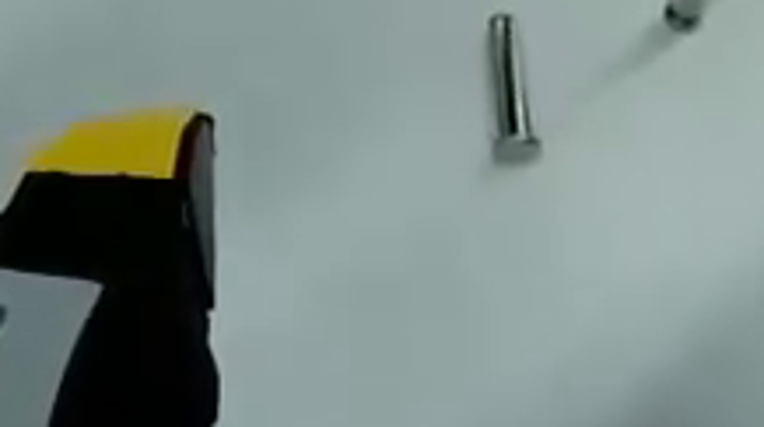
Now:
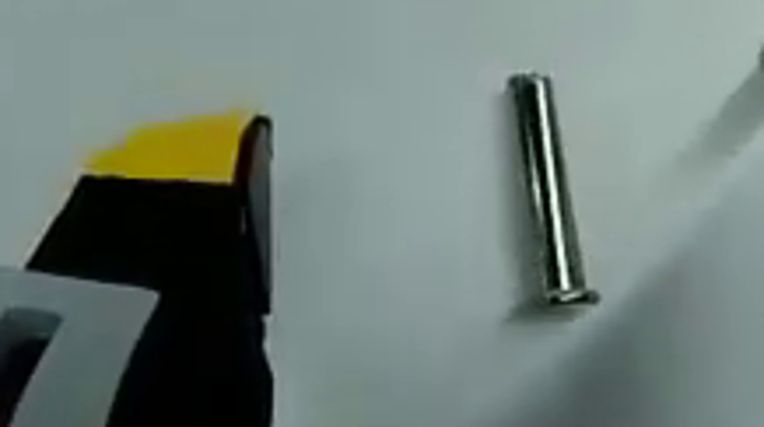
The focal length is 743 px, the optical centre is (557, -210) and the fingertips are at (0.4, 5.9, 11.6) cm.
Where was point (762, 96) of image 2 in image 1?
[665, 35]
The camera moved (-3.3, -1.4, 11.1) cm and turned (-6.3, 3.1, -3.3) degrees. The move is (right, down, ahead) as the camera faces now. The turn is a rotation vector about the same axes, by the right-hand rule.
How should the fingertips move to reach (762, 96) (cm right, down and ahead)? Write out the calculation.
In image 1: (665, 35)
Lens distortion: too large to triangulate
Depth ≈ 18.3 cm
Right of the camera ≈ 5.5 cm
Down from the camera ≈ 8.3 cm
From the fingertips = (right, down, depth) − fingertips = (5.5, 8.3, 18.3) − (0.4, 5.9, 11.6) = (5.1, 2.4, 6.7) cm
If I closed now, would that point be between the fingertips? no
